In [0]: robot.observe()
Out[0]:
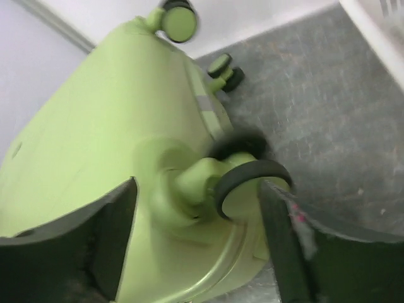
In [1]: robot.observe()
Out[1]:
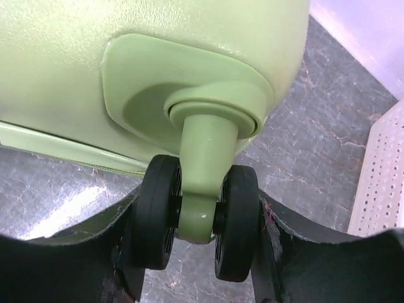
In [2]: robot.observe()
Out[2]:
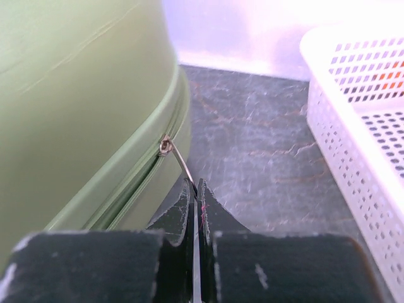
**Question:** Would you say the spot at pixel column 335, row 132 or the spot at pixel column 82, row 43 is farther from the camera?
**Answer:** the spot at pixel column 335, row 132

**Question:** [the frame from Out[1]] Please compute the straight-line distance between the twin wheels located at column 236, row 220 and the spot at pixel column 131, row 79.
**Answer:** 7 centimetres or so.

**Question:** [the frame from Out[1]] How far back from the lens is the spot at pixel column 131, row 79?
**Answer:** Estimated at 10 centimetres.

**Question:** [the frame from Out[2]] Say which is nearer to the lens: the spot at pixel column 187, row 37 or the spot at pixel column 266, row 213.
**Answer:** The spot at pixel column 266, row 213, by the look of it.

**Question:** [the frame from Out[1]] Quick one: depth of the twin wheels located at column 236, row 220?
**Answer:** The twin wheels located at column 236, row 220 sits about 10 centimetres away.

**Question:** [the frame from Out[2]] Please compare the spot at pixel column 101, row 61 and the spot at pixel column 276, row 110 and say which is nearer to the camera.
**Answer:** Going with the spot at pixel column 101, row 61.

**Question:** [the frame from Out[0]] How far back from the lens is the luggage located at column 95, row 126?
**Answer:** Around 26 centimetres.

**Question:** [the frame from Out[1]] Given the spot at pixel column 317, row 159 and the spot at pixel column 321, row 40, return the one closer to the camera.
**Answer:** The spot at pixel column 317, row 159 is closer.

